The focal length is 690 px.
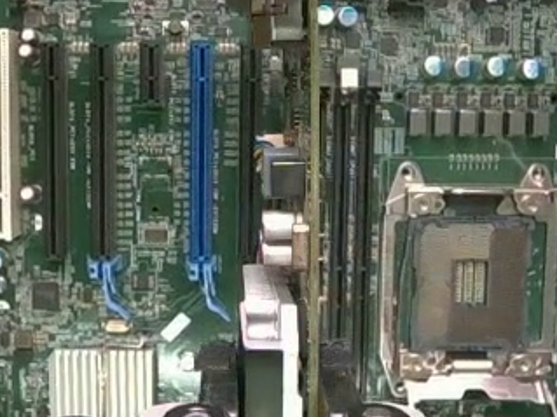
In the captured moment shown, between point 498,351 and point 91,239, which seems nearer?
point 91,239

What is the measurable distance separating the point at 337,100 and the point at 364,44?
2.8cm

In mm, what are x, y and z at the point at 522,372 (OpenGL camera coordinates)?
(105, -70, -308)

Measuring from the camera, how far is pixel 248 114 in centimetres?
28.0

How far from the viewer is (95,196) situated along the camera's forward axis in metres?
0.285

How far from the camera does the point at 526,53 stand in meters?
0.293

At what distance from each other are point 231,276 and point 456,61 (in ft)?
0.425

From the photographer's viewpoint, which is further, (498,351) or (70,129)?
(498,351)

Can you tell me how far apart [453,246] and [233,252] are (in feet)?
0.308

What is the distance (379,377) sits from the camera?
0.306 meters

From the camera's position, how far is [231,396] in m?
0.132

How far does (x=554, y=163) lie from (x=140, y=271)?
18.3 cm

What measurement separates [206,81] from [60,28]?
66 mm

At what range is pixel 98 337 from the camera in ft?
0.969

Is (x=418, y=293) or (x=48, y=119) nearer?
(x=48, y=119)

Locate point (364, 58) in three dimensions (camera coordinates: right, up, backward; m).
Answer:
(0.036, 0.063, -0.288)

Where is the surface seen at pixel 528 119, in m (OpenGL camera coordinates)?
(0.105, 0.038, -0.294)

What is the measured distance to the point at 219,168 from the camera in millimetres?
288

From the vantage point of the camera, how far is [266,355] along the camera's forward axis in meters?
0.136

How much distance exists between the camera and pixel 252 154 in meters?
0.283

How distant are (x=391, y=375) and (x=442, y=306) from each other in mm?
37
